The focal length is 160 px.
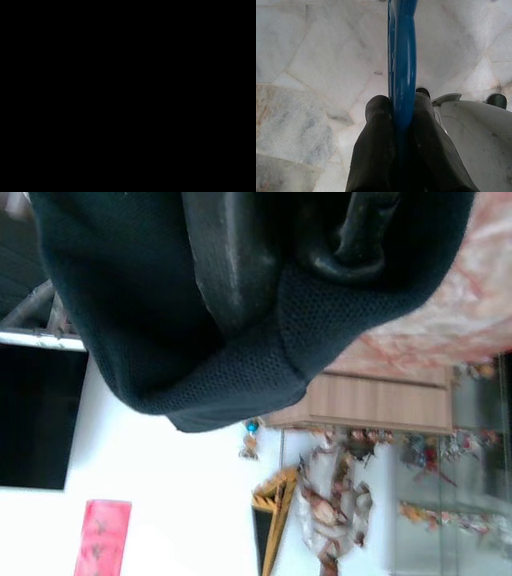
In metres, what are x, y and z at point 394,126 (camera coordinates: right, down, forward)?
(0.005, 0.012, 0.070)

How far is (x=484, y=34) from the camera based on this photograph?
1.875 ft

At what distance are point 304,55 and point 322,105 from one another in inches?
8.26

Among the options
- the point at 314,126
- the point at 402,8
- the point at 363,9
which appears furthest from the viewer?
the point at 314,126

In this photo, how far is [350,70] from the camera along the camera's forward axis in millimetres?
628

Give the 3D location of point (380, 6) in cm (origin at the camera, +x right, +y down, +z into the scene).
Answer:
(-1.4, -33.5, 58.5)

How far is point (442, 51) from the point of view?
587 millimetres

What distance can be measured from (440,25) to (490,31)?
0.178 meters

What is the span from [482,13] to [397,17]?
2.173 ft

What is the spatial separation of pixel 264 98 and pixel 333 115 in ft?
0.994

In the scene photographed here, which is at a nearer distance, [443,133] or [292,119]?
[443,133]

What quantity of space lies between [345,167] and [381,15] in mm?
623

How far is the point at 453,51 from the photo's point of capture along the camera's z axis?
1.918ft

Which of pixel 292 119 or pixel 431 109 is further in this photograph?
pixel 292 119

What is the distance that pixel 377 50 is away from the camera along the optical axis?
0.607 meters

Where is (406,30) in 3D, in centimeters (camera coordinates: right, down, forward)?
(0.9, -2.6, 6.3)

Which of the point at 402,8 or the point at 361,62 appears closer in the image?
the point at 402,8

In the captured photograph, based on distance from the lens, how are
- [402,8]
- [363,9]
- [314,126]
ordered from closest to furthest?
[402,8]
[363,9]
[314,126]

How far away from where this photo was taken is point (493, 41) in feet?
1.876

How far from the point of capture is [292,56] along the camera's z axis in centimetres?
64.0

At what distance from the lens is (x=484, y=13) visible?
1.850 feet

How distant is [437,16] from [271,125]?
2.617 ft

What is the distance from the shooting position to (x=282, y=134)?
68.1cm
